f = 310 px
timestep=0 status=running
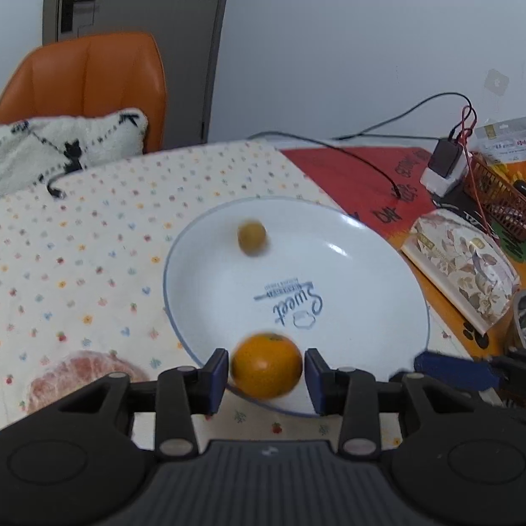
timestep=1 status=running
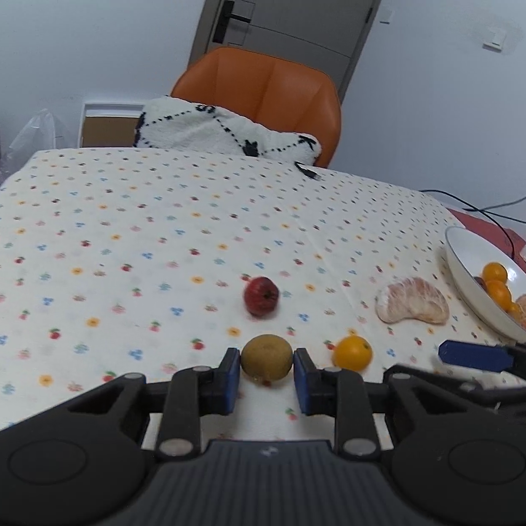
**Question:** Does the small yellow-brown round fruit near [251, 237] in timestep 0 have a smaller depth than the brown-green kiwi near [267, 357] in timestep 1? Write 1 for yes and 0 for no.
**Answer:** 0

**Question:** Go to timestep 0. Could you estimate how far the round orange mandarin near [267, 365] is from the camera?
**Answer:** 0.139 meters.

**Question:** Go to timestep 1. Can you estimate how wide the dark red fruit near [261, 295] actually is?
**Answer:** 0.024 meters.

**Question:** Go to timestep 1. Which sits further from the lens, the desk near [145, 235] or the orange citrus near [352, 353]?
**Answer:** The desk.

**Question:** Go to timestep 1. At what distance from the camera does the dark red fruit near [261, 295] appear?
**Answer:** 0.203 meters.

